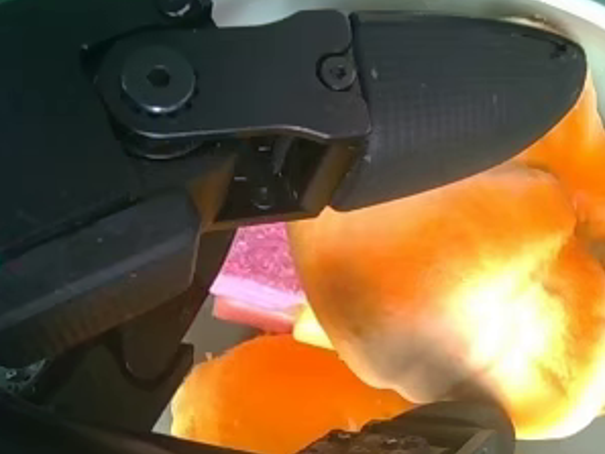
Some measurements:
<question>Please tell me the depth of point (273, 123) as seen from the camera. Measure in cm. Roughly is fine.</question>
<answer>about 9 cm</answer>
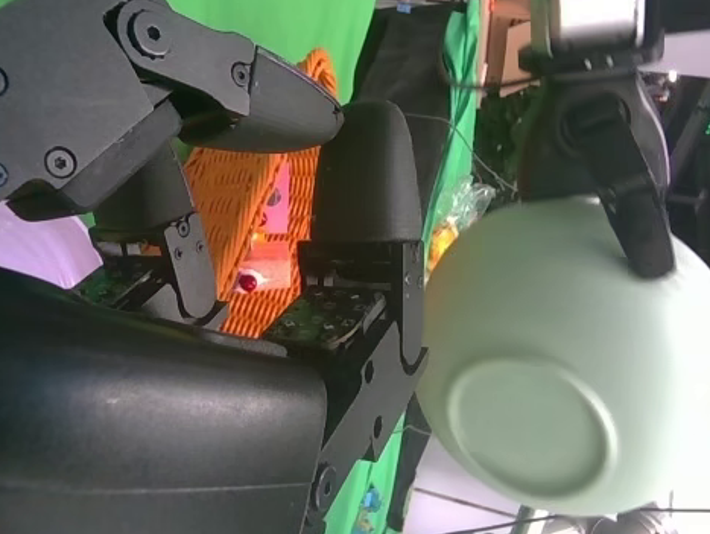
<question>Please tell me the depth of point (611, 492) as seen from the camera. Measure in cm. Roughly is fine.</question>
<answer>about 32 cm</answer>
